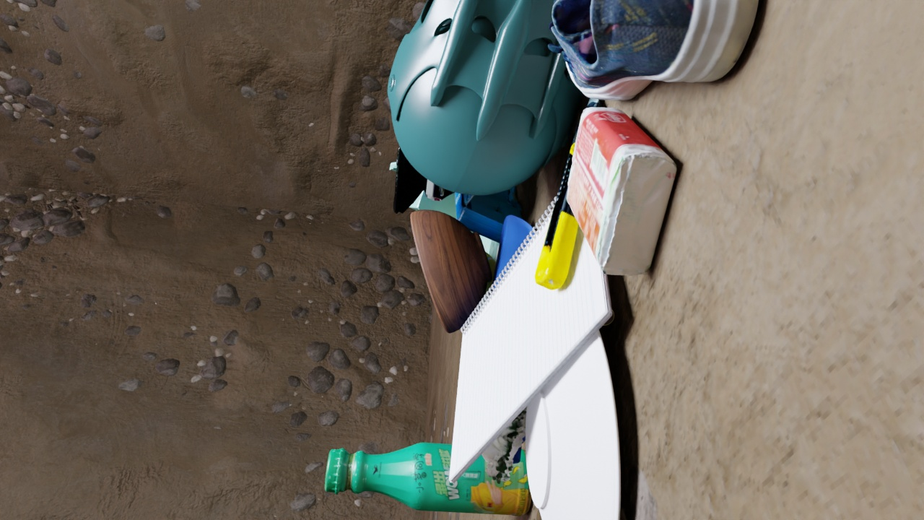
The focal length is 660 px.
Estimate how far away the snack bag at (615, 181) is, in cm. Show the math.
Edge pixels: (638, 125), (602, 269)
True span across the view ≈ 9.7 cm
Apparent span = √((638 − 602)² + (269 − 125)²) = 148 px
Depth = focal length × true span / apparent span = 660 × 9.7 / 148 = 43.3 cm
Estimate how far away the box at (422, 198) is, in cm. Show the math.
Edge pixels: (389, 168), (456, 203)
True span across the view ≈ 11.7 cm
Apparent span = √((456 − 389)² + (203 − 168)²) = 76 px
Depth = focal length × true span / apparent span = 660 × 11.7 / 76 = 101.6 cm
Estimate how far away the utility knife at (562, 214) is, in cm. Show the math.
Edge pixels: (574, 144), (535, 282)
True span across the view ≈ 11.3 cm
Apparent span = √((574 − 535)² + (282 − 144)²) = 143 px
Depth = focal length × true span / apparent span = 660 × 11.3 / 143 = 52.2 cm
